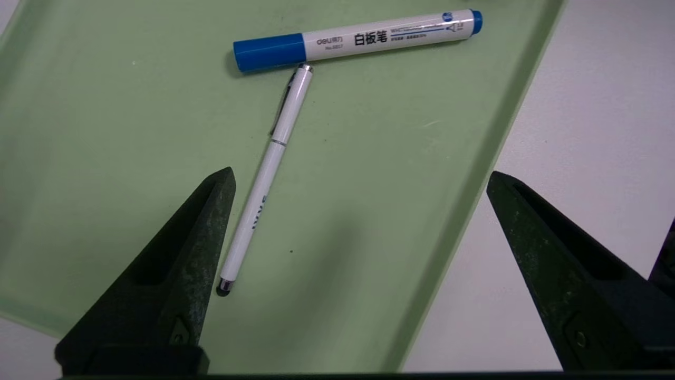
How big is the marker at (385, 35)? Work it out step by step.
Actual size ≈ 14.2 cm
Endpoints: (235, 57), (482, 22)
Apparent size = √((482 - 235)² + (57 - 22)²) = 249 px
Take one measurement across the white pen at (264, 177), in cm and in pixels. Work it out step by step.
Actual size ≈ 13.8 cm
Endpoints: (223, 295), (305, 64)
Apparent size = √((305 - 223)² + (295 - 64)²) = 245 px
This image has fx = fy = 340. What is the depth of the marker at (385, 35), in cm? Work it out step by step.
Depth = focal length × actual size / apparent size = 340 × 14.2 / 249 = 19.4 cm
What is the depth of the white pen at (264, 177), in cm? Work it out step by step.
Depth = focal length × actual size / apparent size = 340 × 13.8 / 245 = 19.2 cm
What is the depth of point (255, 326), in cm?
19.7
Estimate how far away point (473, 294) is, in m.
0.212
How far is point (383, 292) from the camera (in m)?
0.205
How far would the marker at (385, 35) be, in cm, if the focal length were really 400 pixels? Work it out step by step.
Depth = focal length × actual size / apparent size = 400 × 14.2 / 249 = 22.8 cm
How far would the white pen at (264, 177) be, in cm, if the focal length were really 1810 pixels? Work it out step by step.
Depth = focal length × actual size / apparent size = 1810 × 13.8 / 245 = 102.0 cm
